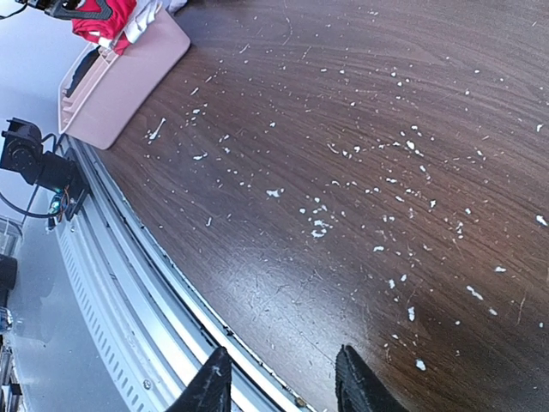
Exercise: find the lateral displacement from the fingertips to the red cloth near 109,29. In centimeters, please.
21.2 centimeters to the left
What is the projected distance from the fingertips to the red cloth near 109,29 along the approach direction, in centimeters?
approx. 27.4 centimeters
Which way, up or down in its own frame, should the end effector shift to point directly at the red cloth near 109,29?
up
